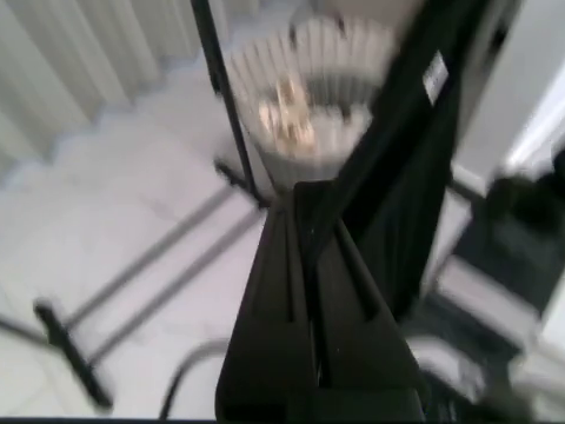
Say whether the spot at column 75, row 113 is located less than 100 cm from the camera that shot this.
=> no
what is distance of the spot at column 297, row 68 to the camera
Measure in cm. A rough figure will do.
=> 108 cm
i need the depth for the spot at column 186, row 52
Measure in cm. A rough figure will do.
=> 165 cm
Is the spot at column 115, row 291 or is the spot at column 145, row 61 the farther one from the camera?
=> the spot at column 145, row 61
